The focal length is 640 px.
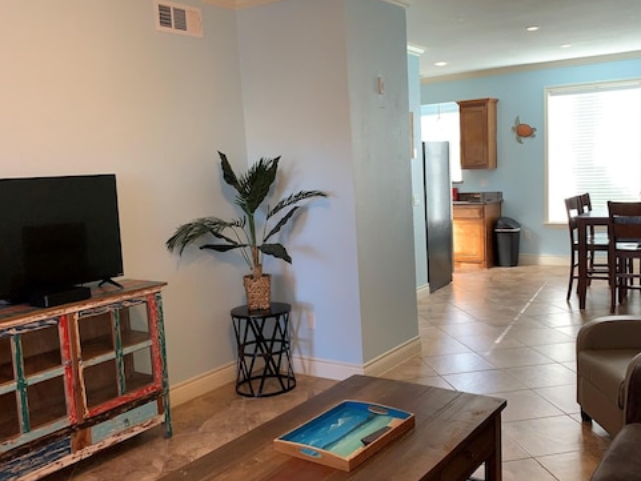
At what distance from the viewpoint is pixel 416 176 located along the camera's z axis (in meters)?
6.52

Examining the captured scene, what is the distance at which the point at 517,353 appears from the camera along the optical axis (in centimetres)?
451

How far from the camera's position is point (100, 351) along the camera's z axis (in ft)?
10.2

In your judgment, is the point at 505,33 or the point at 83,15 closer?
the point at 83,15

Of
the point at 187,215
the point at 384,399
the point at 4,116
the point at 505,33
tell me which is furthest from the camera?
the point at 505,33

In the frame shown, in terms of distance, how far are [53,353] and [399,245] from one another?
7.71ft

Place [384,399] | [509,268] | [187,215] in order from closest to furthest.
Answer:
[384,399] < [187,215] < [509,268]

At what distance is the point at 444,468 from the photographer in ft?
6.62

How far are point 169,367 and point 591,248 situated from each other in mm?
4016

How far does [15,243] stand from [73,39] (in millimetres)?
1137

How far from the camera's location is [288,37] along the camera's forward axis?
4.13m

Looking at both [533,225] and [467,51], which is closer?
[467,51]

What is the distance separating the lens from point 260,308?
4.01m

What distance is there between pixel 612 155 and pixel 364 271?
4.96 m

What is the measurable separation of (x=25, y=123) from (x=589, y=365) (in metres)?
2.94

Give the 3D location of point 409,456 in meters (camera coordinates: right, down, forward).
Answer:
(0.28, 0.68, 2.00)

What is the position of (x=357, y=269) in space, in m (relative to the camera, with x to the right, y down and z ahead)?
(0.24, 0.19, 4.06)

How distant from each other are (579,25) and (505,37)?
2.23 feet

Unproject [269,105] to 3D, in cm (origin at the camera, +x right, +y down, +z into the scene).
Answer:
(-33, -88, 427)

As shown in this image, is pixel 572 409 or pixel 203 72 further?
pixel 203 72

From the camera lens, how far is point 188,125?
400cm

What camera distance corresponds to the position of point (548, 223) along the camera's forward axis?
813cm

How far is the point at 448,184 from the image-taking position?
715cm
